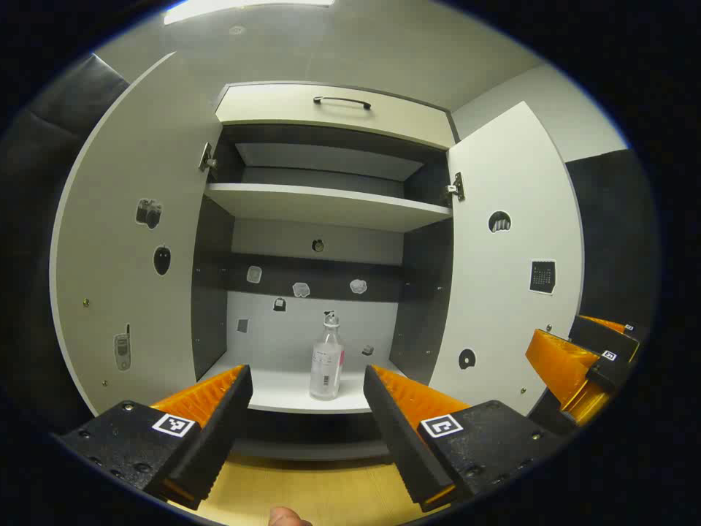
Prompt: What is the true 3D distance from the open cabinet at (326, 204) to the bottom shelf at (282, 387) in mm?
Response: Roughly 449 millimeters

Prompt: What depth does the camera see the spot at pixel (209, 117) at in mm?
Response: Roughly 263 millimeters

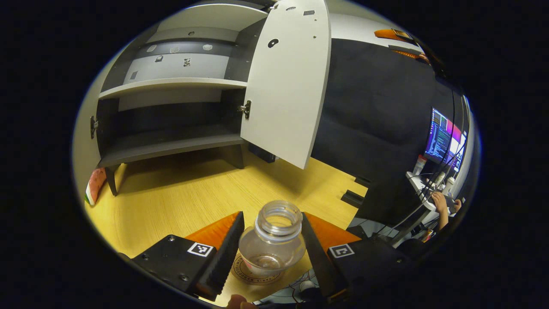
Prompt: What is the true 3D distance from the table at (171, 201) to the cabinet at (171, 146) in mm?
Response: Roughly 159 millimeters

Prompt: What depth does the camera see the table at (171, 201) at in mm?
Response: Roughly 261 millimeters

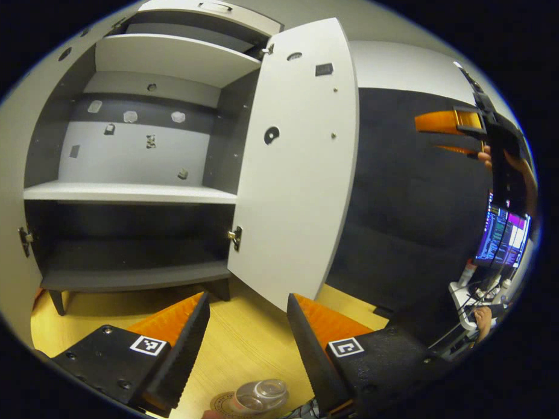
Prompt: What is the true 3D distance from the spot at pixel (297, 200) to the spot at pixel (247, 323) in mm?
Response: Roughly 345 millimeters

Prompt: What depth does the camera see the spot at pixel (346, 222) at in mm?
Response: Roughly 1014 millimeters

